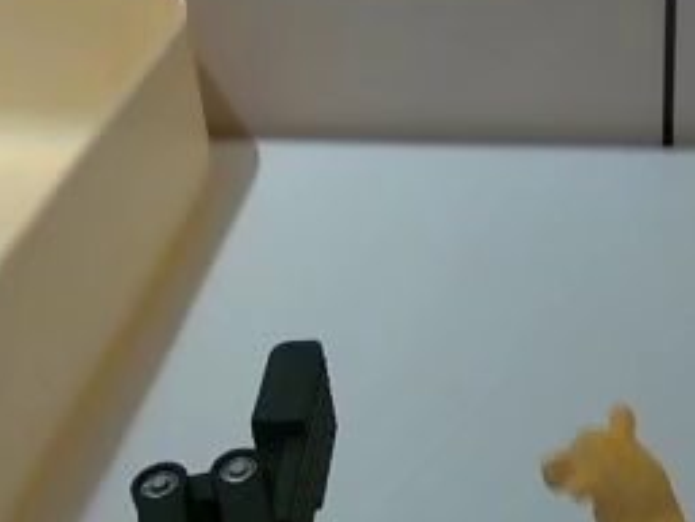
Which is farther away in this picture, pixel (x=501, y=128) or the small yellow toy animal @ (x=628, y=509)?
pixel (x=501, y=128)
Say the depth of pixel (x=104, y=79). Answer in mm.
458
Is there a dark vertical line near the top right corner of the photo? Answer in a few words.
Yes, there is.
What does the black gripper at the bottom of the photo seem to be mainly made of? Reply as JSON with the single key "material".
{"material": "plastic"}
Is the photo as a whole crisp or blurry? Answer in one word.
Blurry
